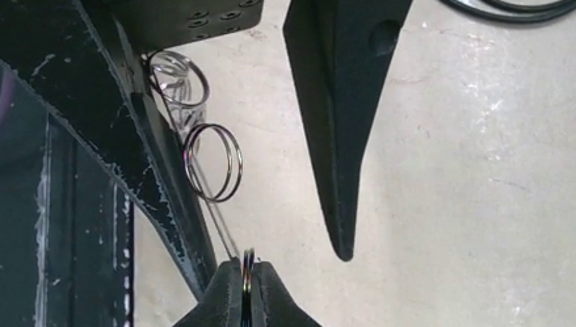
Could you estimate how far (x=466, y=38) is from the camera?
0.428m

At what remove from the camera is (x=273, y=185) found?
0.413 m

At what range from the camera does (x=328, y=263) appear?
1.323 ft

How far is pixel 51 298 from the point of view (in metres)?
0.396

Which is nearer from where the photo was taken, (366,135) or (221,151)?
(366,135)

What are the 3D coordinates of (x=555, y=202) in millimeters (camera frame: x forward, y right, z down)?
(408, 186, 27)

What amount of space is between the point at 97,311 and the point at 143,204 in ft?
0.942

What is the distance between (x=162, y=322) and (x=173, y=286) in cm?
2.5

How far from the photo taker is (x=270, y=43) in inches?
16.93

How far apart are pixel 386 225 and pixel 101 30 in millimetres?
323

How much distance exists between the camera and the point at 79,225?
1.328 ft

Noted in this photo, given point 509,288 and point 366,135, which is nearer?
point 366,135

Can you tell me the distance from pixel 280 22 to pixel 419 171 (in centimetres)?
15.1

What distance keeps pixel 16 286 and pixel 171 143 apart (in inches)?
11.82

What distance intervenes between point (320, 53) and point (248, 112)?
289 millimetres

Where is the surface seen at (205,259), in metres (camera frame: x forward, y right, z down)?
(0.173, -0.025, 0.029)

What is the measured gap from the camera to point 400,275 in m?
0.402

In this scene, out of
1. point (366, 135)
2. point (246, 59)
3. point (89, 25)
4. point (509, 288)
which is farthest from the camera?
point (246, 59)

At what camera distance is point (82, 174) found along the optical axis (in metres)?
0.411

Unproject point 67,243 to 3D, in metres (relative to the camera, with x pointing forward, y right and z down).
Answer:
(0.402, -0.159, 0.057)

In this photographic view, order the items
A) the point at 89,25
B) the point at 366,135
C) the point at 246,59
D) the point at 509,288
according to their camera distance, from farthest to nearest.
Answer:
the point at 246,59, the point at 509,288, the point at 366,135, the point at 89,25

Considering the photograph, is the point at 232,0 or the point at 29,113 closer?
the point at 232,0

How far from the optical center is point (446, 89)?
42.2 centimetres
